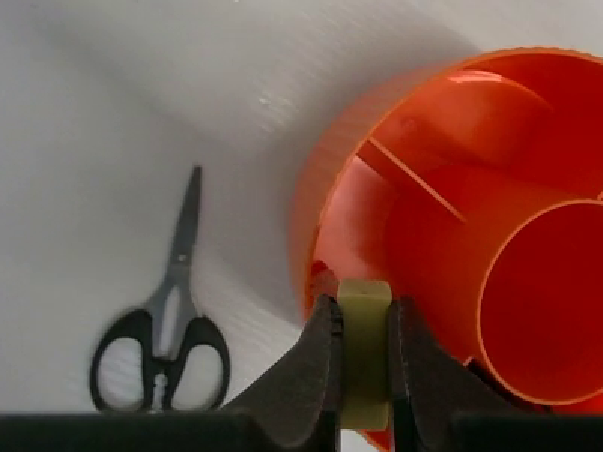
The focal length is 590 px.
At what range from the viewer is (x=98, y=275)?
0.26 metres

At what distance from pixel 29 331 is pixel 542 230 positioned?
0.21 meters

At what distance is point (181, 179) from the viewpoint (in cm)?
25.6

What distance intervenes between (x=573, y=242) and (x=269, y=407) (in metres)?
0.15

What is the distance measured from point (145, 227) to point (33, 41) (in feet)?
0.27

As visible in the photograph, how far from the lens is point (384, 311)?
13.2 centimetres

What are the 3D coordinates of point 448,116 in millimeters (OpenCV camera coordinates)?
(62, -46, 242)

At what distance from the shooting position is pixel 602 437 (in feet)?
0.10

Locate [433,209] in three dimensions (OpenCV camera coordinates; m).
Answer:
(0.044, -0.005, 0.191)

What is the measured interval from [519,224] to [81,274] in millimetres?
184

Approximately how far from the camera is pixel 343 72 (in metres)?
0.26

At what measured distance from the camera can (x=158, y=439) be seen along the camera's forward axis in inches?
1.38

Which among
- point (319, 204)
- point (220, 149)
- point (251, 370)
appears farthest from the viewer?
point (251, 370)

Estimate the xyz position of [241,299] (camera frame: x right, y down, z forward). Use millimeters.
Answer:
(-26, 33, 271)

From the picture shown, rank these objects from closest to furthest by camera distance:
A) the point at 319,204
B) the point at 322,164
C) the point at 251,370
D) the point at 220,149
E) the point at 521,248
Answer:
the point at 319,204 → the point at 322,164 → the point at 521,248 → the point at 220,149 → the point at 251,370

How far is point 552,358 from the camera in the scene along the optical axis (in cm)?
18.6

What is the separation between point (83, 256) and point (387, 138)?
0.444 feet

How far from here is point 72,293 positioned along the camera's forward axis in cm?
26.1

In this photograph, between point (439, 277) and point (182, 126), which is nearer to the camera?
point (439, 277)

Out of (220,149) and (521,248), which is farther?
(220,149)

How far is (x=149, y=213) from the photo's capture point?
258 millimetres

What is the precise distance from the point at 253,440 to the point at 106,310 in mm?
237
